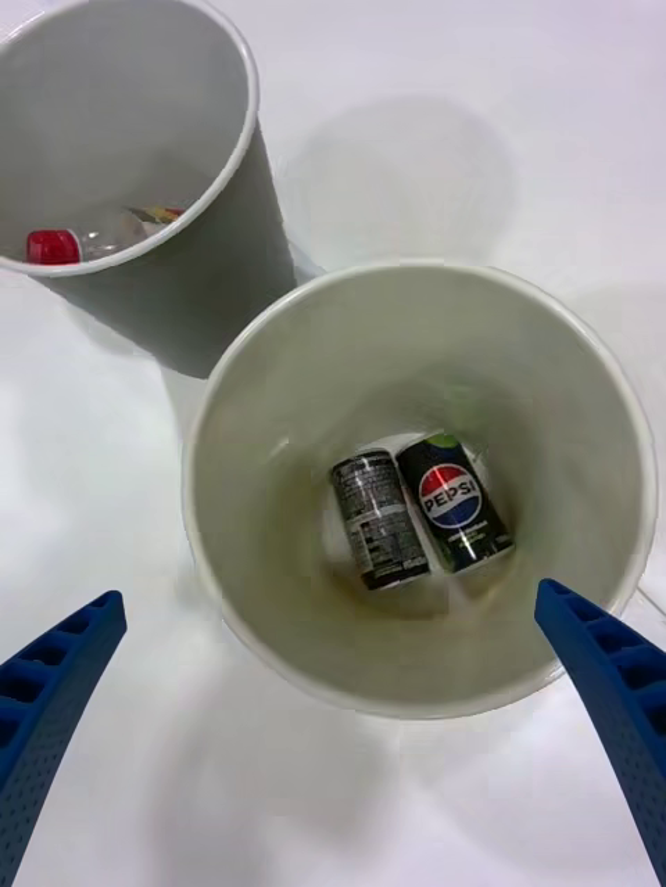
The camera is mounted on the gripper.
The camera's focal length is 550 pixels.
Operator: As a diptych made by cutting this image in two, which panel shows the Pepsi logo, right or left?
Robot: Right
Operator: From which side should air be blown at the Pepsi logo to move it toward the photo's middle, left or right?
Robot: Right
